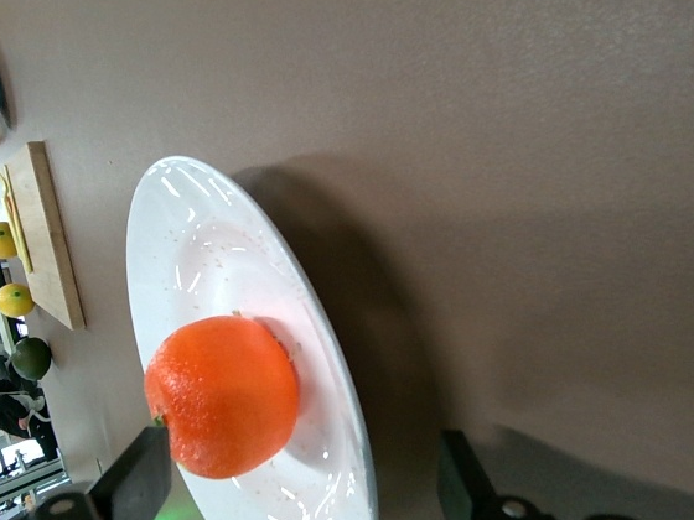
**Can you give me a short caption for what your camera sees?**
An orange fruit rests on a shiny white plate.

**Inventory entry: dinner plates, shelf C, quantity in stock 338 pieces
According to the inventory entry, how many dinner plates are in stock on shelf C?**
338 pieces

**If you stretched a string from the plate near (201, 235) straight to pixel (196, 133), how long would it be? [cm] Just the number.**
6.1

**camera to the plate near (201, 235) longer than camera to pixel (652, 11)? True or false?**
true

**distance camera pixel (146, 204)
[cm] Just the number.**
25.0

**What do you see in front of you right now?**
I see a round orange fruit on a glossy white plate on a plain brownish-grey surface, with my gripper fingers at the bottom edge and a wooden board, yellow fruits and a dark green round item off to the left.

